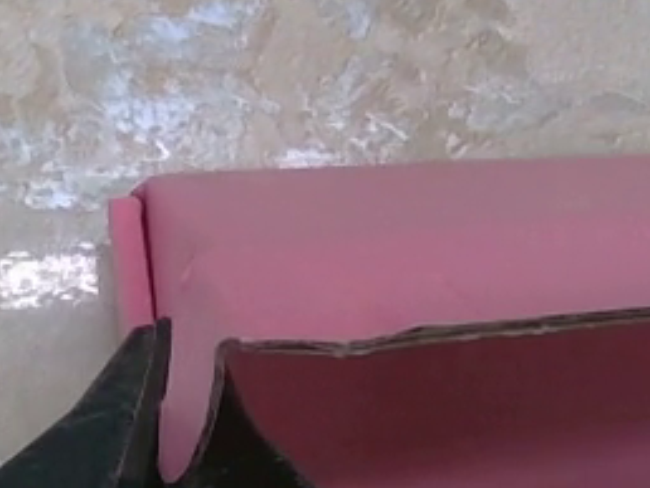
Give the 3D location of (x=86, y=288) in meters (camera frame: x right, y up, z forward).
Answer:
(-0.046, -0.008, 0.186)

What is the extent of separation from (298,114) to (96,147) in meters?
0.043

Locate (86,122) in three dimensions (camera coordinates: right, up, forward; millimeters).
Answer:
(-48, 25, 193)

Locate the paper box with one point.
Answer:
[542, 262]

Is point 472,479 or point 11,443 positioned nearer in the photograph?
point 11,443

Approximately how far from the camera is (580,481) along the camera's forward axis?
20.4 cm

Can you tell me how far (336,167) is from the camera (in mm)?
202

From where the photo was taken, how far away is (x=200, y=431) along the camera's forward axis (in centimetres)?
10.5

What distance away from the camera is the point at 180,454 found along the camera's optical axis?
9.9 cm

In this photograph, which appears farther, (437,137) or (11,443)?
(437,137)

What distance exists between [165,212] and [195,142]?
1.22 inches

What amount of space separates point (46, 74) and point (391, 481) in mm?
106

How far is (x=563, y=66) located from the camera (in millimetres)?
225

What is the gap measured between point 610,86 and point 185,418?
153 millimetres

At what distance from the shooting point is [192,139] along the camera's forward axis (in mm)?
198

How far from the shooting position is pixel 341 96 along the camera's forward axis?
20.9 centimetres

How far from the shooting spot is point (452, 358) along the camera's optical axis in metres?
0.203
